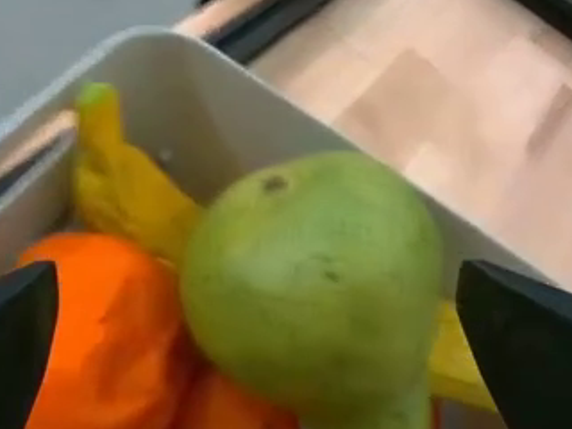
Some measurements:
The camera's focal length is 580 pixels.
Taking error as where the robot ended minus where it should be, in image x increasing rightward: if it should be at the green pear located at x=315, y=299 but ended at the banana located at x=120, y=185, is the error positive or negative?
A: positive
B: negative
B
Which object has less sideways clearance from the picture's right border, the green pear located at x=315, y=299 or the banana located at x=120, y=185?
A: the green pear
B: the banana
A
Treating the image as a 2D array with row 0 at the bottom, is the banana located at x=120, y=185 in a higher-numbered row than the green pear located at x=315, y=299?
A: no
B: yes
B
In a Cartesian frame with y pointing up over the image, would subtracting the y of the green pear located at x=315, y=299 from the y of the banana located at x=120, y=185 give a positive or negative number?
A: negative
B: positive
B
